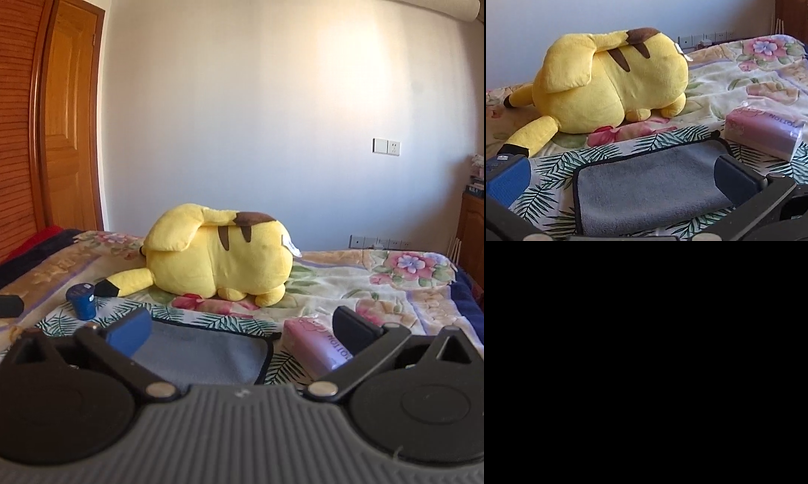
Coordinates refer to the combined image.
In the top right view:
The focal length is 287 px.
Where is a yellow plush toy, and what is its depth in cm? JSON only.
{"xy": [614, 83], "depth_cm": 66.5}
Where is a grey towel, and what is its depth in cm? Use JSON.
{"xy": [648, 186], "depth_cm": 45.8}
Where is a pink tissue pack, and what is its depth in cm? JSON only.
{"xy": [764, 129], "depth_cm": 49.1}
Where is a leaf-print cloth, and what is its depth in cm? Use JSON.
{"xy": [549, 167], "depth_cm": 54.1}
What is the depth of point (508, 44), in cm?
158.3
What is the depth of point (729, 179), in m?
0.119
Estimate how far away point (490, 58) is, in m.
1.595
